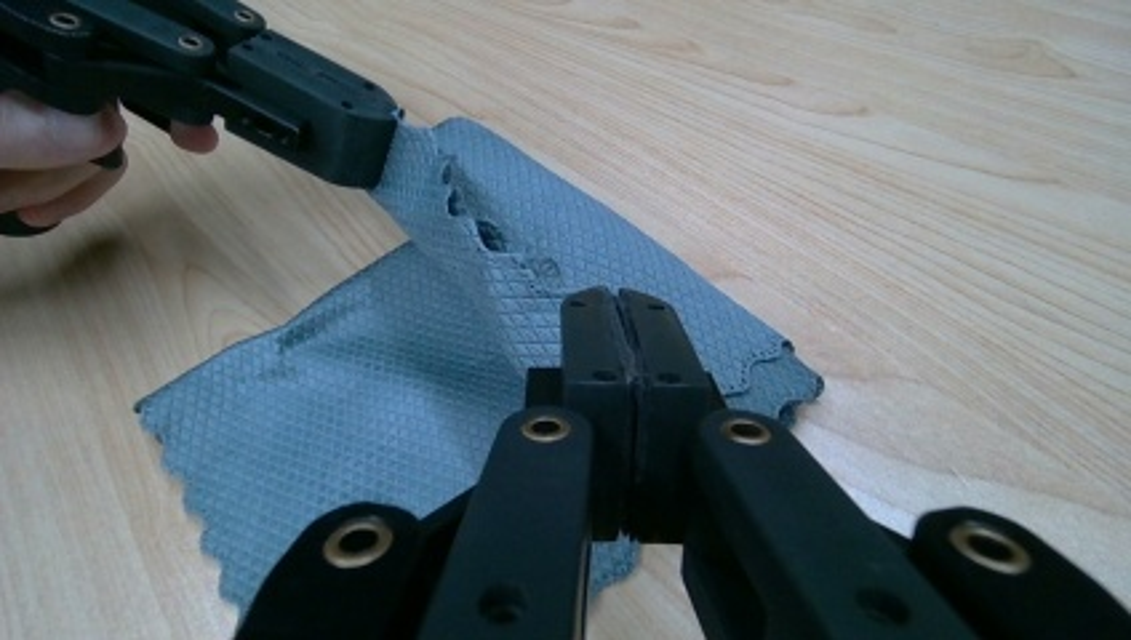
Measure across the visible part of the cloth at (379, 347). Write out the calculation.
Physical span ~ 15.6 cm
Endpoints: (150, 428), (661, 248)
Apparent span = sqrt((661 - 150)**2 + (428 - 248)**2) = 542 px
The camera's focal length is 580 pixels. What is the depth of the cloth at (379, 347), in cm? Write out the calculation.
Distance from the camera = focal length * physical span / apparent span = 580 * 15.6 / 542 = 16.7 cm
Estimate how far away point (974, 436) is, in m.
0.140
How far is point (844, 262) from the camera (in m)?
0.177
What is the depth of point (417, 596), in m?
0.053
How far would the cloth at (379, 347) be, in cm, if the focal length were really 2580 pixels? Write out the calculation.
Distance from the camera = focal length * physical span / apparent span = 2580 * 15.6 / 542 = 74.3 cm
